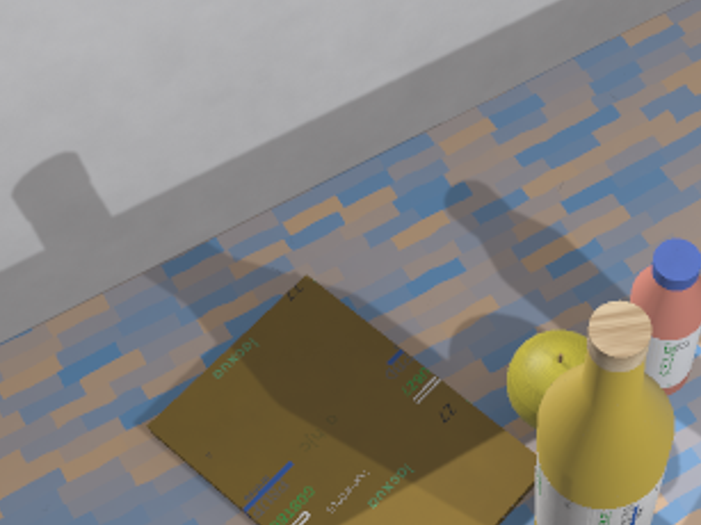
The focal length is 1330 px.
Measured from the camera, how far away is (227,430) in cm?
93.3

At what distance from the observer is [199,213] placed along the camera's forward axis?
120.5 cm

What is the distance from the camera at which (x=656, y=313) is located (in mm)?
824

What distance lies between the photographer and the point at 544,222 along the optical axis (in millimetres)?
1000

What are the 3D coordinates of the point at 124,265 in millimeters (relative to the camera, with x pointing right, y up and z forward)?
(-195, -4, 1211)

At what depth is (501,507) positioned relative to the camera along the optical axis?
2.892 feet

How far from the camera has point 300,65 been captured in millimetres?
1114

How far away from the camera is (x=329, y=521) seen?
892mm

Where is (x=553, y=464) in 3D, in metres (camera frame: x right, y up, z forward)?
(0.109, -0.109, 0.710)

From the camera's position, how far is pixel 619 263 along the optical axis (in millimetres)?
975

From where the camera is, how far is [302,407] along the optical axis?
3.068 ft
